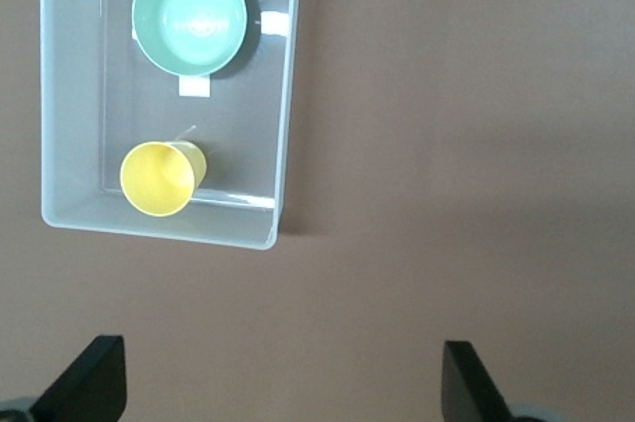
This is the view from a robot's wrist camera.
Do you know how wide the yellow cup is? approx. 82 millimeters
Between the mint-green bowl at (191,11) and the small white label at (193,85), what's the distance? approx. 81 millimeters
